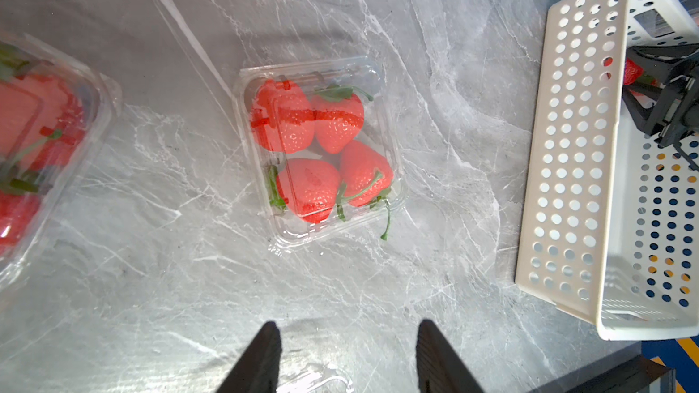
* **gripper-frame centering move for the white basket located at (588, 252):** right 21 cm, then down 10 cm
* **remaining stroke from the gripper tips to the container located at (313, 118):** 12 cm
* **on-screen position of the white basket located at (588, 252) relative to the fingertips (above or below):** above
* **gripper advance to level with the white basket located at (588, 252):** 15 cm
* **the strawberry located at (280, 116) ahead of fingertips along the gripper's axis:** 11 cm
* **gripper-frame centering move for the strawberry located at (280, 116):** left 4 cm, then up 3 cm
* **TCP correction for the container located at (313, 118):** left 2 cm, then up 3 cm
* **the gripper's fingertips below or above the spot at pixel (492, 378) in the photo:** above
